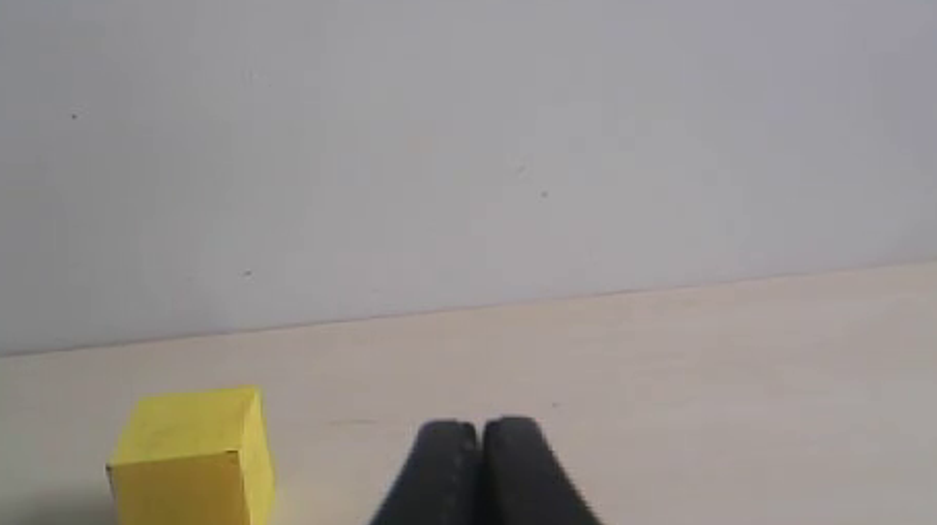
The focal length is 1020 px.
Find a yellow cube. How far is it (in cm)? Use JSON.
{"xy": [191, 464], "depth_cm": 42.5}
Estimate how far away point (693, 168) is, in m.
0.683
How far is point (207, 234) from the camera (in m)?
0.672
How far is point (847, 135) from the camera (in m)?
0.687
